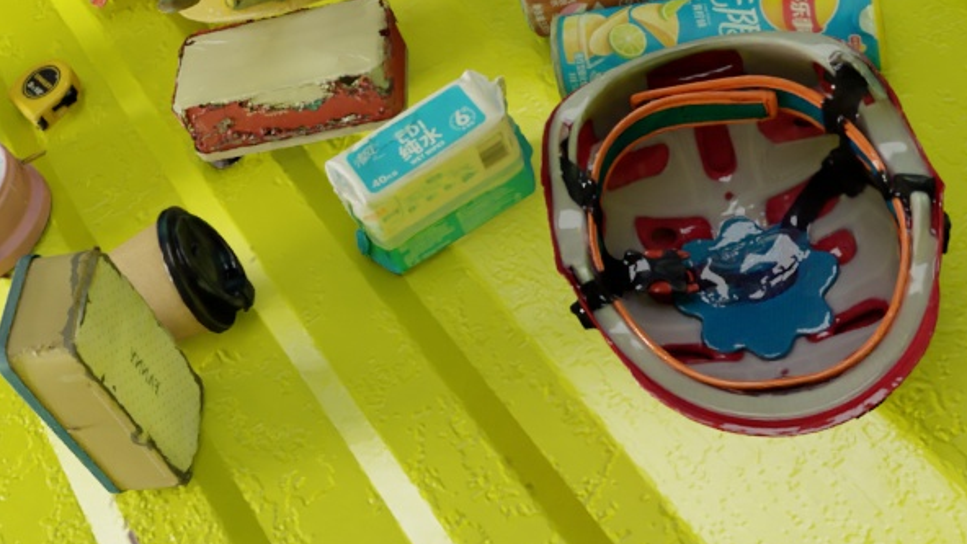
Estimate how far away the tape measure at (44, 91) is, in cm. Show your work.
Edge pixels: (21, 115), (71, 68)
Actual size: about 5.7 cm
Size in the image = sqrt((71 - 21)^2 + (115 - 68)^2) = 69 px
Focal length: about 1500 px
Depth = focal length * actual size / size in the image = 1500 * 5.7 / 69 = 123.9 cm
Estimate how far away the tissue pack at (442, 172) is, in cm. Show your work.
Edge pixels: (358, 248), (528, 141)
Actual size: about 13.4 cm
Size in the image = sqrt((528 - 358)^2 + (248 - 141)^2) = 201 px
Depth = focal length * actual size / size in the image = 1500 * 13.4 / 201 = 100.0 cm
